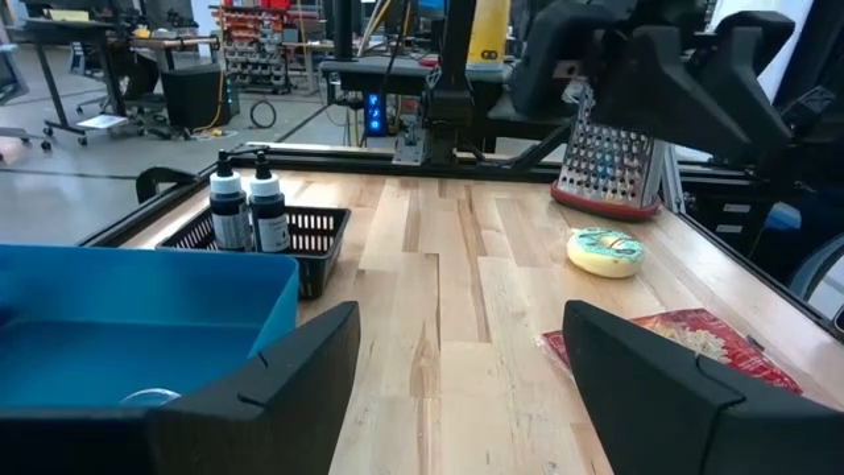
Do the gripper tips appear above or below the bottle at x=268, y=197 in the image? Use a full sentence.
In the image, the gripper tips are below the bottle at x=268, y=197.
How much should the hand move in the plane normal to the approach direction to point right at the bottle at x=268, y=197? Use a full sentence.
To line the gripper up with the bottle at x=268, y=197 in its own frame, it should move 16.2 cm to the left and 4.3 cm down.
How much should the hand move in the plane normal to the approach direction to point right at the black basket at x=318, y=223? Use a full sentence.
The sideways and vertical offset from the gripper's axis to the black basket at x=318, y=223 is 12.8 cm to the left and 8.4 cm down.
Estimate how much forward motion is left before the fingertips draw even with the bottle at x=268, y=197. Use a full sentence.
Moving straight along its axis, the tool tip reaches the level of the bottle at x=268, y=197 after 30.1 cm.
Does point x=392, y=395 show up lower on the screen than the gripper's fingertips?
Yes.
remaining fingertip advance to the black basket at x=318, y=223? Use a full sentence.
Depth-wise, along the approach, the black basket at x=318, y=223 lies in front of the fingers by 34.7 cm.
